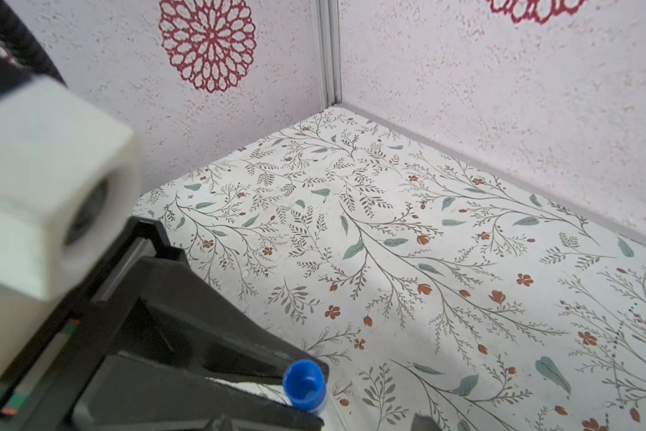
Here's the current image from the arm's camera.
From this photo, how wide is the blue lid? [millimeters] Roughly is fine. Just the number.
16
what depth is the blue lid at
[millimeters] Roughly is fine. Just the number.
123
